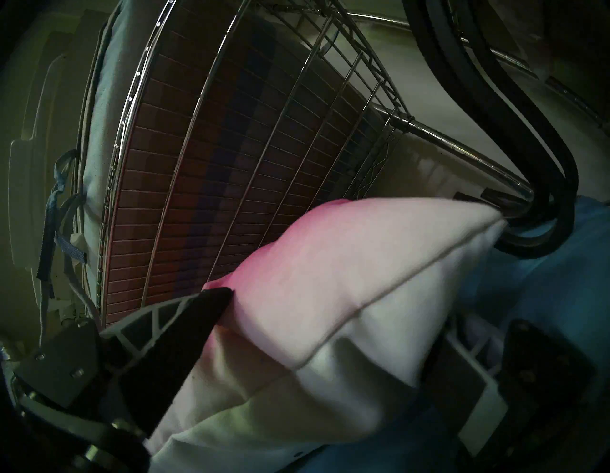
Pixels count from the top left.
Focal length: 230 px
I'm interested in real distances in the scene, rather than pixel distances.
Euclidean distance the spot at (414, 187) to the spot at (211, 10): 52.2cm
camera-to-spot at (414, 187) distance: 53.9cm
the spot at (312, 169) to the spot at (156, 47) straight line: 26.8cm
